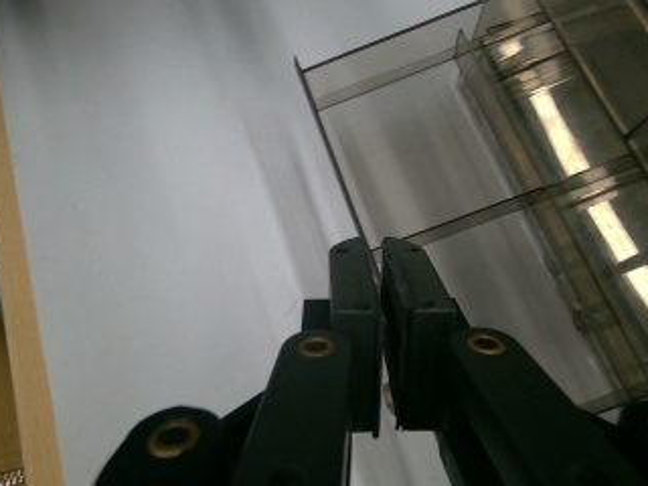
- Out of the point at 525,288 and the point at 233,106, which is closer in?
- The point at 525,288
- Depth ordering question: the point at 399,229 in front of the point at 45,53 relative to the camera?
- Yes
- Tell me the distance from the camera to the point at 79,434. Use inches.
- Approx. 7.4 in
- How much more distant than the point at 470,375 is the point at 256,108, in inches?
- Approx. 6.6 in
